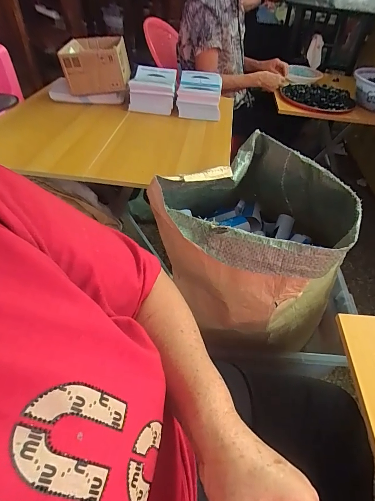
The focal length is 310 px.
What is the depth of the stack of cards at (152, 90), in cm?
90.9
